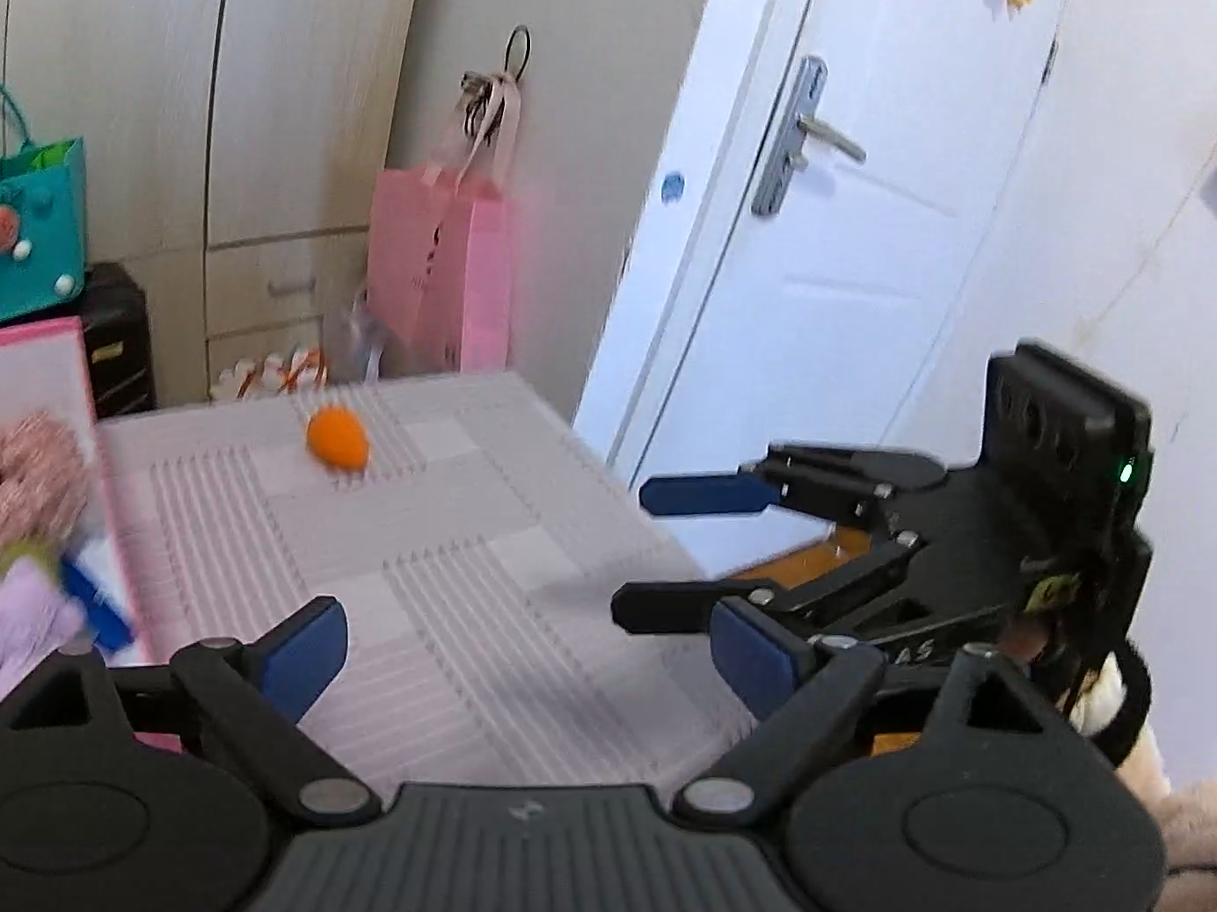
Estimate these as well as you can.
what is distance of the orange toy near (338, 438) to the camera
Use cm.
45.0 cm
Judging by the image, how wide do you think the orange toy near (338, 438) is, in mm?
47 mm
